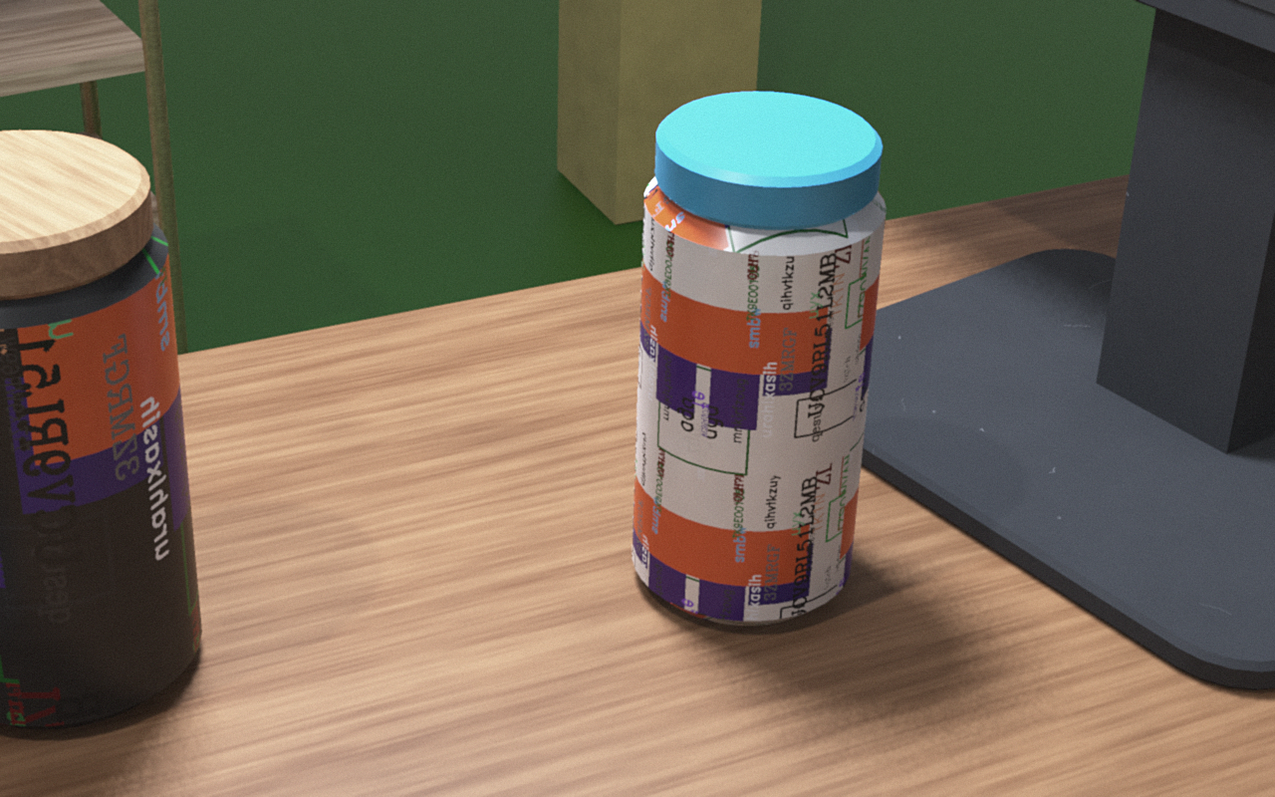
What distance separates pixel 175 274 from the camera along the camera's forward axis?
1.876 meters

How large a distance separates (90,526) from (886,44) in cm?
305.7

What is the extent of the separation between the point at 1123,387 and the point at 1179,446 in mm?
34

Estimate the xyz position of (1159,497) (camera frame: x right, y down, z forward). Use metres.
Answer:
(0.161, 0.030, 0.662)

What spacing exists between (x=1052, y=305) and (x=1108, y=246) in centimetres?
7.8

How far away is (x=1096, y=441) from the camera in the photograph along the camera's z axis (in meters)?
0.690

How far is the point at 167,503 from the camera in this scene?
0.553 metres

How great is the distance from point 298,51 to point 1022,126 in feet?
3.698

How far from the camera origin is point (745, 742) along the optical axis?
571mm

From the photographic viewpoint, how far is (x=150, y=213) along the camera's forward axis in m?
0.528

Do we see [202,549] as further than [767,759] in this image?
Yes

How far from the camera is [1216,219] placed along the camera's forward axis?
26.02 inches

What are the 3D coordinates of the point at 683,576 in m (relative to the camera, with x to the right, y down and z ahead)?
(0.013, 0.050, 0.606)

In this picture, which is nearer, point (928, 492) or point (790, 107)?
point (790, 107)

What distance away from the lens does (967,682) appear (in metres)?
0.596

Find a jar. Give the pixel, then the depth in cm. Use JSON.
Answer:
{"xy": [755, 354], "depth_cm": 56.4}

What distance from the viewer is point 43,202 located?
20.18 inches

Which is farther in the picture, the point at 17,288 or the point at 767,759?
the point at 767,759
